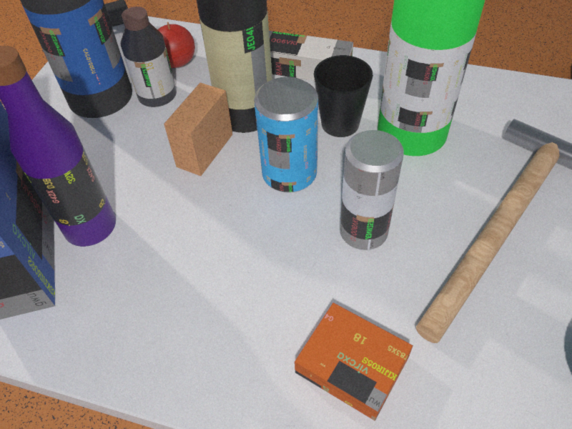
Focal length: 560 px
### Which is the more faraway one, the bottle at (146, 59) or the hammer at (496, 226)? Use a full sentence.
Measured from the camera, the farther of the bottle at (146, 59) and the hammer at (496, 226) is the bottle.

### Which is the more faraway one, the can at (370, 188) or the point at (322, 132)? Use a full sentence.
Measured from the camera, the farther of the can at (370, 188) and the point at (322, 132) is the point at (322, 132).

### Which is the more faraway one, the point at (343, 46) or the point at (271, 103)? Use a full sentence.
Measured from the camera, the farther of the point at (343, 46) and the point at (271, 103) is the point at (343, 46).

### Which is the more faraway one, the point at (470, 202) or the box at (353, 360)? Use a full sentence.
Measured from the camera, the farther of the point at (470, 202) and the box at (353, 360) is the point at (470, 202).

